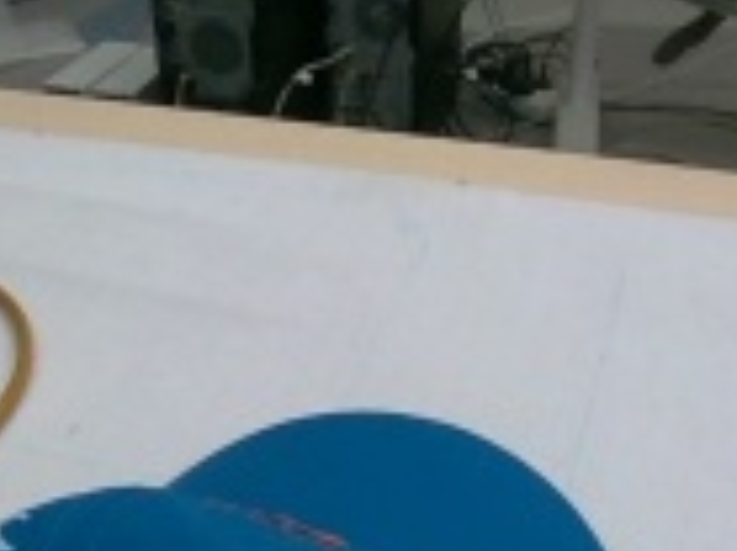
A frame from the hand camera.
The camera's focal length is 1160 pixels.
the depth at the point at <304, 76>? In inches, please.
Roughly 71.5 inches.
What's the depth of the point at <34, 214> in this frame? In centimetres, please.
Roughly 46.7 centimetres.
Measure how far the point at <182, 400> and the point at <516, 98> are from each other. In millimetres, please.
Roughly 1862 millimetres.
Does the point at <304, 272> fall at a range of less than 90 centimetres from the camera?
Yes.
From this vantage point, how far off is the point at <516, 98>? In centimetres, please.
Roughly 216.0 centimetres.
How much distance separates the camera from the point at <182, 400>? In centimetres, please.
Roughly 36.0 centimetres.
